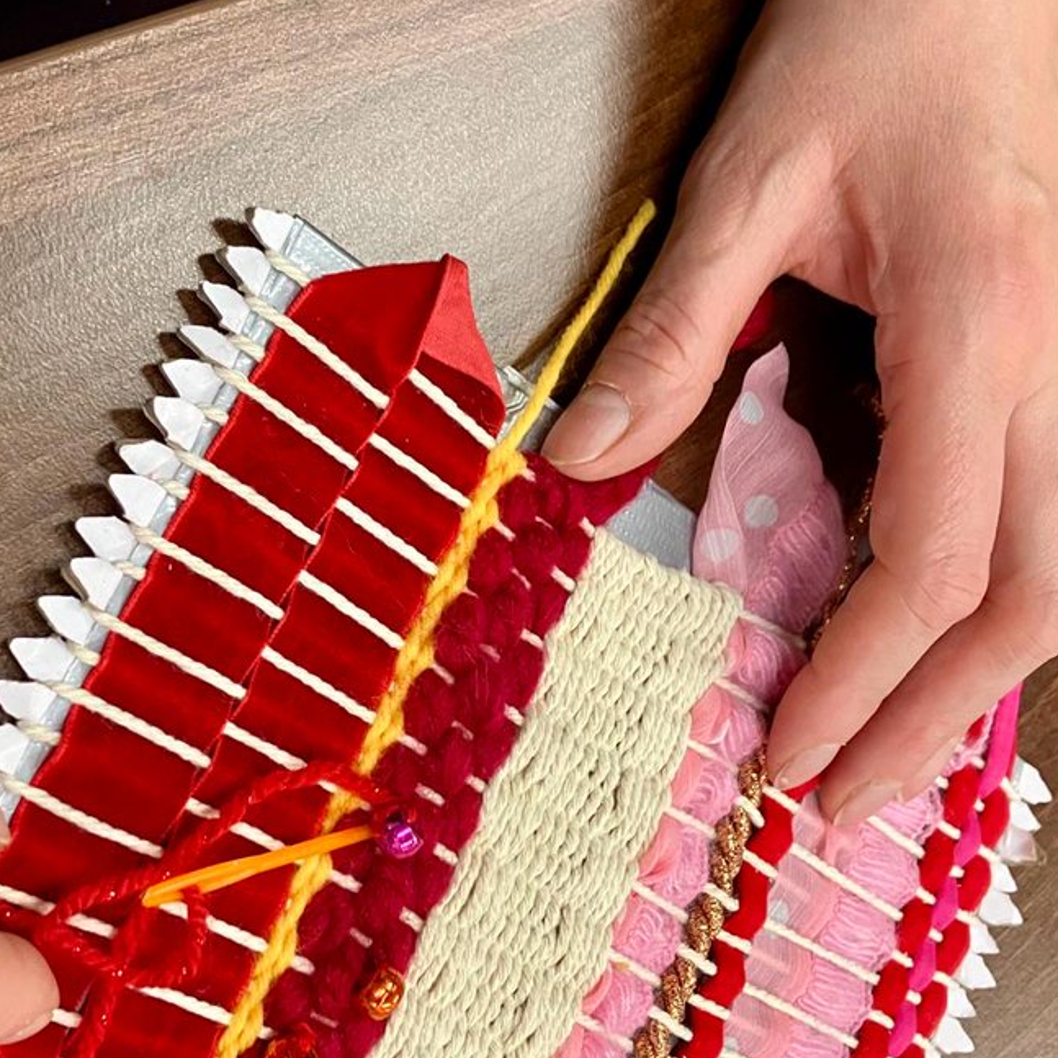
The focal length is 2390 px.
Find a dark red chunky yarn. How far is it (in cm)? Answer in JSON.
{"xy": [340, 952], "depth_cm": 46.9}
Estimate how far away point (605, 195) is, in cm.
52.4
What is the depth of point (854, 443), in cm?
56.2
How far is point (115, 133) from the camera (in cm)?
46.4
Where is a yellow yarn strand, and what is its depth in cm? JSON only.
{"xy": [340, 802], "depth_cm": 46.8}
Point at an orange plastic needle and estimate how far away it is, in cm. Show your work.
Pixel: (255, 864)
Edges: (143, 896), (373, 828)
Size in pixels = √((373 - 143)² + (896 - 828)²) = 240 px
Physical size ≈ 4.5 cm
Distance from the camera = focal length × physical size / size in pixels = 2390 × 4.5 / 240 = 44.8 cm
